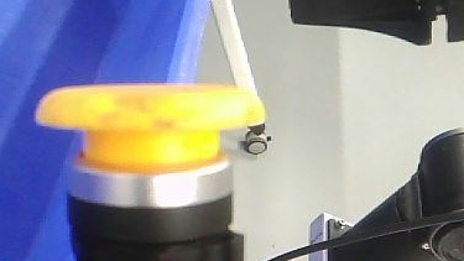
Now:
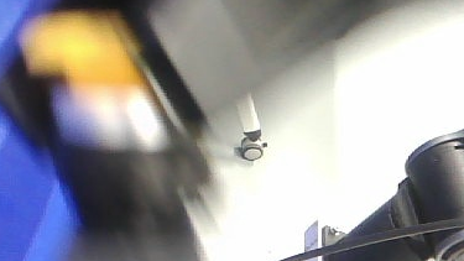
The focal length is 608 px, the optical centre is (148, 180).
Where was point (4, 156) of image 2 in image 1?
[8, 150]
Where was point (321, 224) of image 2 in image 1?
[326, 217]
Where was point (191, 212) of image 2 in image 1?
moved
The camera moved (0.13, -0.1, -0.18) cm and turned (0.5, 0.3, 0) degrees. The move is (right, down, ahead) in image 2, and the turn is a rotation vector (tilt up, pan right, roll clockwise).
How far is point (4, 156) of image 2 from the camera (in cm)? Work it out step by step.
Match in image 1: (8, 150)
Lens distortion: small
With the camera's turn undone = (8, 150) rotated by (-0.5, -0.3, 0) degrees = (5, 155)
Shift in x = 5 − 4 = 1 px, too small to triangulate
Depth by eye ≈ 43.9 cm
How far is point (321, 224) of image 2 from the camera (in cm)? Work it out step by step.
Match in image 1: (326, 217)
Lens distortion: small
With the camera's turn undone = (326, 217) rotated by (-0.5, -0.3, 0) degrees = (323, 222)
Shift in x = 323 − 321 = 2 px, too small to triangulate
Depth by eye ≈ 56.8 cm
